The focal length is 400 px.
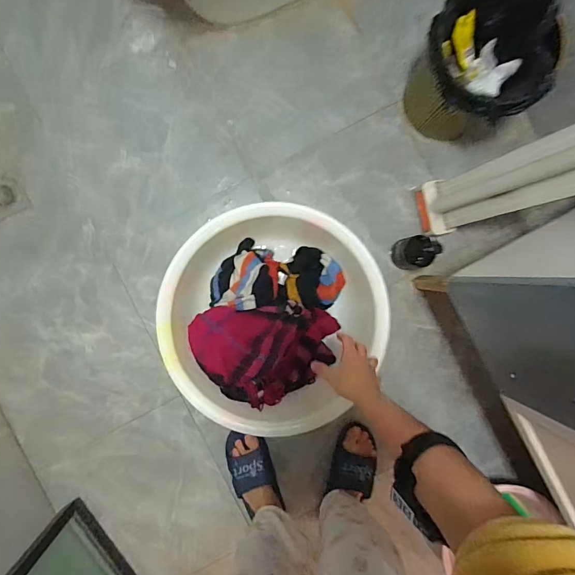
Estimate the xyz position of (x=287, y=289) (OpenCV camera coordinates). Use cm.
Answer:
(-0.1, 0.4, 91.9)

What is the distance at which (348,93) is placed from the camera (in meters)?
0.951

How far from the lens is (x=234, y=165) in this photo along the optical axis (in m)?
0.934

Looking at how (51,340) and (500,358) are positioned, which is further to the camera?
(51,340)

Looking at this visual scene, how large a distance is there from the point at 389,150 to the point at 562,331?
2.031ft

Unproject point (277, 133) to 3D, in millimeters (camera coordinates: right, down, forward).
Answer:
(-23, -373, 945)

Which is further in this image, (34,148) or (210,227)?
(34,148)

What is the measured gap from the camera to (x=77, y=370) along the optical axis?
0.925 meters

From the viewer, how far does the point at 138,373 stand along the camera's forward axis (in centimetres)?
94.6

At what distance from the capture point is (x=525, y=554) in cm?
27.7

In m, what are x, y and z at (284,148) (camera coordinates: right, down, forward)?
(-0.007, -0.339, 0.951)

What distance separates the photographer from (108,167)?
0.917 meters

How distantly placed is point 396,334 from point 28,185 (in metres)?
0.947

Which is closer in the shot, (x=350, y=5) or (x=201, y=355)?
(x=201, y=355)

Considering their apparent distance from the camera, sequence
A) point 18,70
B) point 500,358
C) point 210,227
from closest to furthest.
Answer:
1. point 500,358
2. point 210,227
3. point 18,70

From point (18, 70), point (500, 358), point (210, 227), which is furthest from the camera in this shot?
point (18, 70)

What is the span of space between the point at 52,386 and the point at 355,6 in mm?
1151

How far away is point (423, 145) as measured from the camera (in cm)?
95.7

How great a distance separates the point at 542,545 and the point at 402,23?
41.87 inches

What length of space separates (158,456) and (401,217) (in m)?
0.815

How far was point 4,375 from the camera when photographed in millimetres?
898

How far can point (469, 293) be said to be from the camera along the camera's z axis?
647 mm

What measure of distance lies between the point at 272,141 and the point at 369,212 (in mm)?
291
